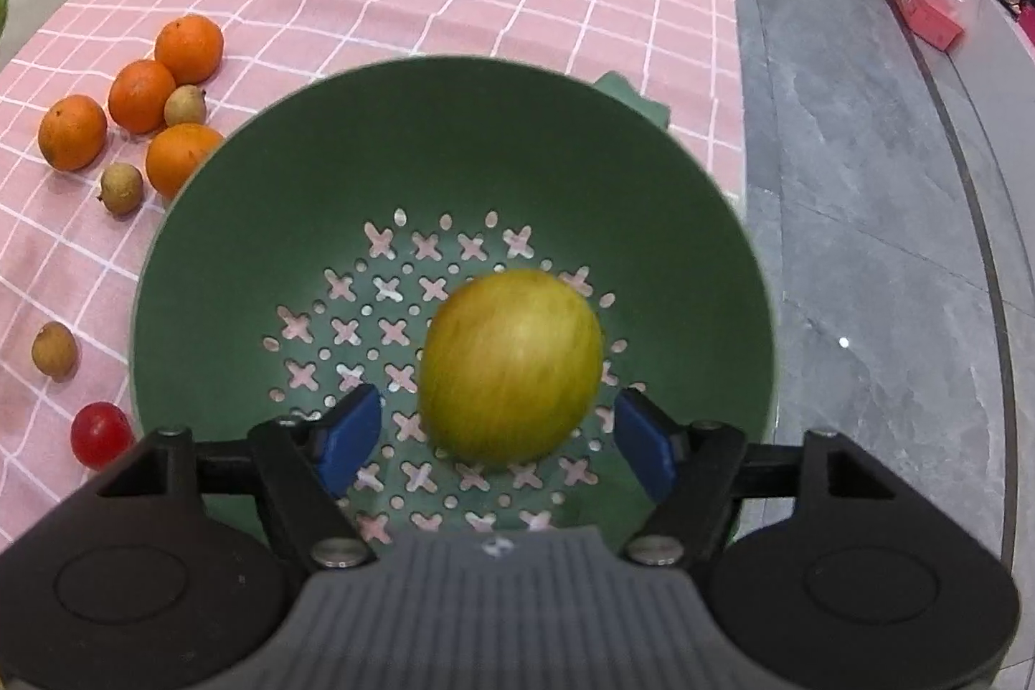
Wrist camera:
(1) Camera-to-colander @ <220, 231> range in millimetres? Digits only.
Solution: 168
(2) how wide the apple @ <511, 364> is in millimetres? Digits only.
Solution: 58
(3) What is the Euclidean distance between the apple @ <511, 364> and the colander @ <220, 231> in millimetres? Digits only.
Solution: 109
